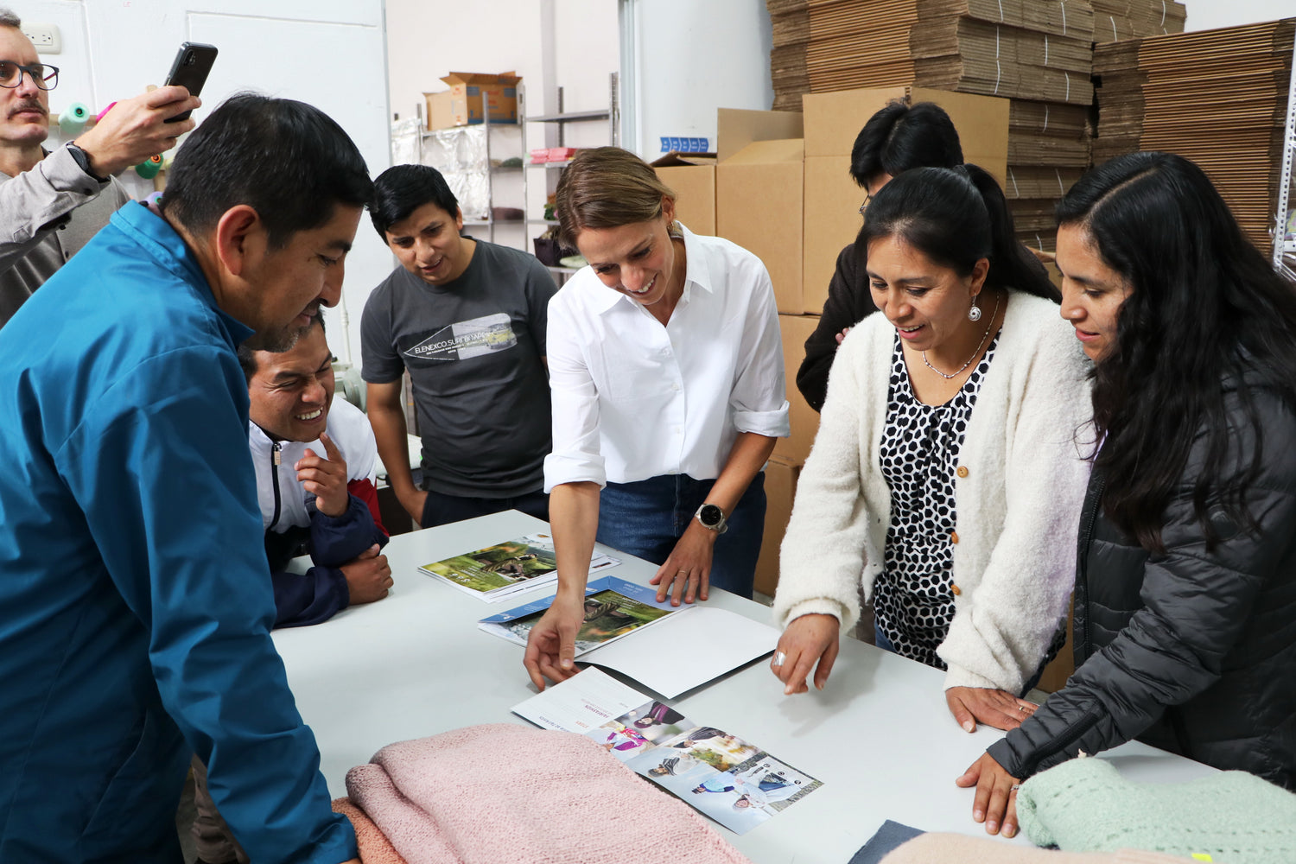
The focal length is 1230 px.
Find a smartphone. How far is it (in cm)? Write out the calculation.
Position in the image: (191, 70)
Edge pixels: (173, 122), (200, 41)
Span in pixels = sqrt((200 - 173)^2 + (122 - 41)^2) = 85 px
Real span ≈ 11.8 cm
Distance = focal length * real span / span in pixels = 1230 * 11.8 / 85 = 170.8 cm
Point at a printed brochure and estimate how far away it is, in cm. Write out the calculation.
Position in the image: (674, 749)
Edge pixels: (542, 692), (793, 803)
Span in pixels = sqrt((793 - 542)^2 + (803 - 692)^2) = 274 px
Real span ≈ 34.0 cm
Distance = focal length * real span / span in pixels = 1230 * 34.0 / 274 = 152.6 cm
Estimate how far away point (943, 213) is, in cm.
165.4
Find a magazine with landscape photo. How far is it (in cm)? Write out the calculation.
Position in the image: (507, 568)
Edge pixels: (419, 568), (619, 560)
Span in pixels = sqrt((619 - 419)^2 + (568 - 560)^2) = 200 px
Real span ≈ 34.3 cm
Distance = focal length * real span / span in pixels = 1230 * 34.3 / 200 = 210.9 cm
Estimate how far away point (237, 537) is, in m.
1.22
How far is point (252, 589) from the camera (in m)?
1.23
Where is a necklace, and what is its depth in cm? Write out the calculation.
Position in the image: (974, 352)
Edge pixels: (940, 375), (1002, 298)
Span in pixels = sqrt((1002 - 940)^2 + (375 - 298)^2) = 99 px
Real span ≈ 13.9 cm
Distance = focal length * real span / span in pixels = 1230 * 13.9 / 99 = 172.7 cm
